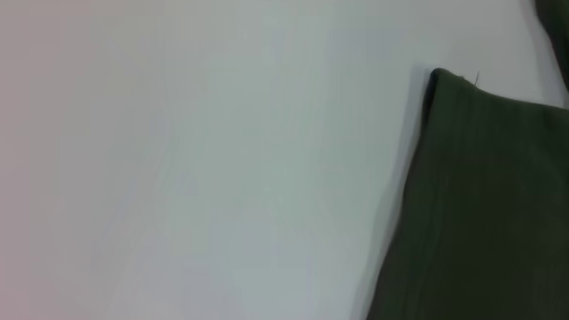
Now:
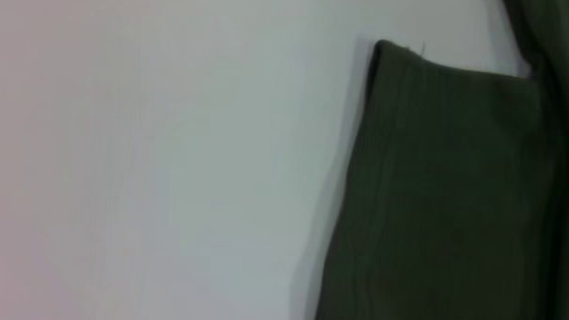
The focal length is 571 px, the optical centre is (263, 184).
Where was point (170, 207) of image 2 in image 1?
[241, 214]
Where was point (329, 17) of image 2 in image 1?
[388, 46]
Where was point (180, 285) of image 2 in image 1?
[249, 288]
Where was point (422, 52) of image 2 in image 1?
[475, 81]
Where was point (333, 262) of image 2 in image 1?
[390, 275]
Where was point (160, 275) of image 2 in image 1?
[231, 277]
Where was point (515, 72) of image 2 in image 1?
[561, 104]
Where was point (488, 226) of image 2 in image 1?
[537, 250]
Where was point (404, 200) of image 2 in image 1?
[457, 220]
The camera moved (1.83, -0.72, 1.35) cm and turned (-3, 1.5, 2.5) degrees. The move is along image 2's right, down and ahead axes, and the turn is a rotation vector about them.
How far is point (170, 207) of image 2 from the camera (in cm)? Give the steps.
Same point in image 1: (241, 214)
Lens distortion: small
Corrected for the turn = (241, 214) rotated by (3, -1.5, -2.5) degrees = (227, 185)
Disparity in x = 227 - 170 = 57 px
Pixels from centre = 227 - 263 = -36 px
Depth = (focal length * move right - pixels from centre * move ahead) / disparity = (571 * 1.83 - (-36) * 1.35) / 57 = (1044.93 - (-48.6)) / 57 = 1093.53 / 57 = 19.2 cm
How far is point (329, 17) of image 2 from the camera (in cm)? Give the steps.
Same point in image 1: (388, 46)
Lens distortion: small
Corrected for the turn = (388, 46) rotated by (3, -1.5, -2.5) degrees = (367, 10)
Disparity in x = 367 - 329 = 38 px
Pixels from centre = 367 - 263 = 104 px
Depth = (focal length * move right - pixels from centre * move ahead) / disparity = (571 * 1.83 - 104 * 1.35) / 38 = (1044.93 - 140.4) / 38 = 904.53 / 38 = 23.8 cm
